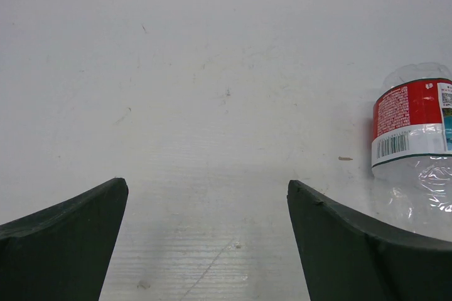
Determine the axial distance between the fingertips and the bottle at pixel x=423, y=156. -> 39 millimetres from the fingertips.
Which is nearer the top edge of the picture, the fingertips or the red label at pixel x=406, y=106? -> The red label at pixel x=406, y=106 is nearer the top of the picture than the fingertips.
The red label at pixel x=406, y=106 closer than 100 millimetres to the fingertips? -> no
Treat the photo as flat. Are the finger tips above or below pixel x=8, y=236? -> The finger tips appear above pixel x=8, y=236 in the photo.
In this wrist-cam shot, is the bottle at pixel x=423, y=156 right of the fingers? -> yes
